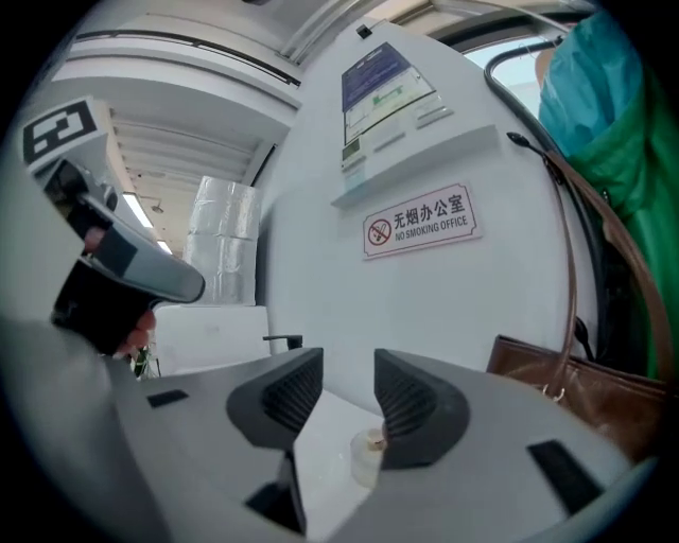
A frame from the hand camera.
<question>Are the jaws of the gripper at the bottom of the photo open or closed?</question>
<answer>Open</answer>
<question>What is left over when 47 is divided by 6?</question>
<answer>Dividing 47 by 6 leaves a remainder of 5.</answer>
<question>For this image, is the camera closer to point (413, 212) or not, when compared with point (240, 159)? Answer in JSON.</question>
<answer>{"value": true}</answer>
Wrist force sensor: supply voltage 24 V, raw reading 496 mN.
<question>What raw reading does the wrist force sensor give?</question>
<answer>The wrist force sensor gives a raw reading of 496 mN.</answer>
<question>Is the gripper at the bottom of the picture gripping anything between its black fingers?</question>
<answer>No, the black fingers are apart with nothing gripped between them.</answer>
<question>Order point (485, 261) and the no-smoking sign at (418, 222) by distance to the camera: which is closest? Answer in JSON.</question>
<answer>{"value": "point (485, 261)"}</answer>
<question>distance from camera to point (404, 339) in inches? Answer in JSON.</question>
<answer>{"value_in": 11.3}</answer>
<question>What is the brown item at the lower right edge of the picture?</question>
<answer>A brown bag with straps</answer>
